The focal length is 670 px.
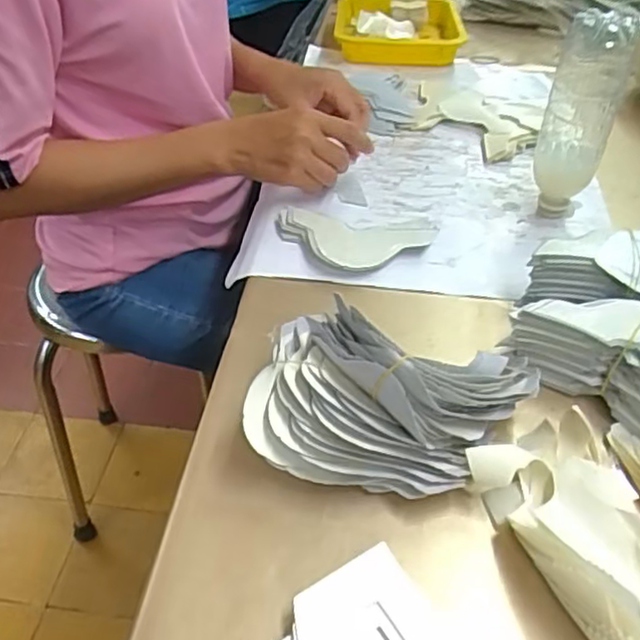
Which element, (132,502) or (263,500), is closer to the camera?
(263,500)

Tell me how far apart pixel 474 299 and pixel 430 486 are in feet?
0.70

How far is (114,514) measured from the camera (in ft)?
3.91

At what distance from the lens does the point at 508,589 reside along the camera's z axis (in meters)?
0.41

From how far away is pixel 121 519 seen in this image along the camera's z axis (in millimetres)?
1184

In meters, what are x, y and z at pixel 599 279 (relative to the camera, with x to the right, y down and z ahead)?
(0.222, -0.032, 0.531)

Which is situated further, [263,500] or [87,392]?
[87,392]

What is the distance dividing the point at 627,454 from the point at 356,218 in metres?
0.34

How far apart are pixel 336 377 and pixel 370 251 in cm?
18.2

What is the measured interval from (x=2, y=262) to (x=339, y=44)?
3.460 feet

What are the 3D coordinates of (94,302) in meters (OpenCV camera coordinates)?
(-0.270, -0.021, 0.802)

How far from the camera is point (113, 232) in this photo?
2.545 ft

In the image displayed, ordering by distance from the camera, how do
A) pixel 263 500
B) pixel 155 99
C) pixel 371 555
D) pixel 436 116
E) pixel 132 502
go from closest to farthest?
1. pixel 371 555
2. pixel 263 500
3. pixel 155 99
4. pixel 436 116
5. pixel 132 502

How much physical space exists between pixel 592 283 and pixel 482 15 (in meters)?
0.64

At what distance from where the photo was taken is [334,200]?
70.2 centimetres

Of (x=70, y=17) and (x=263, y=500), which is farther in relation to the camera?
(x=70, y=17)

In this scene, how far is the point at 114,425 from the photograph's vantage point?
1.33m

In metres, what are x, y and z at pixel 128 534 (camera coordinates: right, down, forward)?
(-0.335, 0.374, 1.169)

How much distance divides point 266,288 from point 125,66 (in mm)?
265

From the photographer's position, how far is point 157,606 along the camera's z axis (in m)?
0.40

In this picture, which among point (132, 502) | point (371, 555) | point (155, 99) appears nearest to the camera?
point (371, 555)

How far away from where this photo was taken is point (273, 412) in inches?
18.21

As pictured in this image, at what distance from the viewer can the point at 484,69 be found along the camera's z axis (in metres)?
0.92
